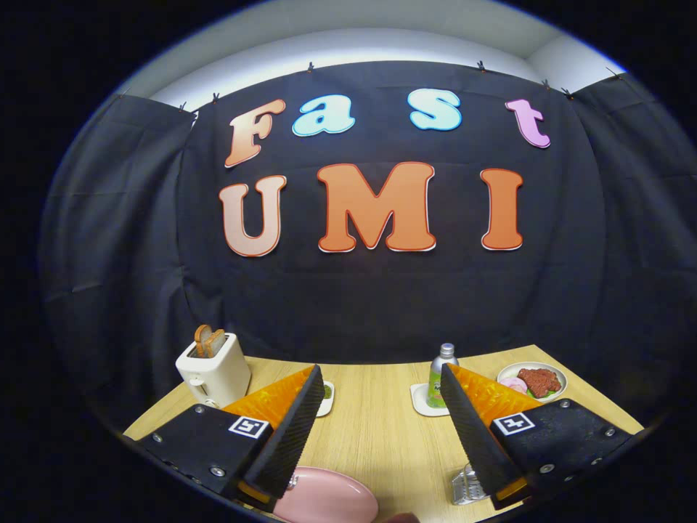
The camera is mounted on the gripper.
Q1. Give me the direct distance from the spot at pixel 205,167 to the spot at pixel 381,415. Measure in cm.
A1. Roughly 115.9 cm.

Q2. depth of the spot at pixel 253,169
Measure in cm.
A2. 76.2 cm, roughly.

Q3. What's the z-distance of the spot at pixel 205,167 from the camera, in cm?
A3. Somewhere near 80.4 cm.

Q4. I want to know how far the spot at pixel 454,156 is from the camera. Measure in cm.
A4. It's about 63.6 cm away.

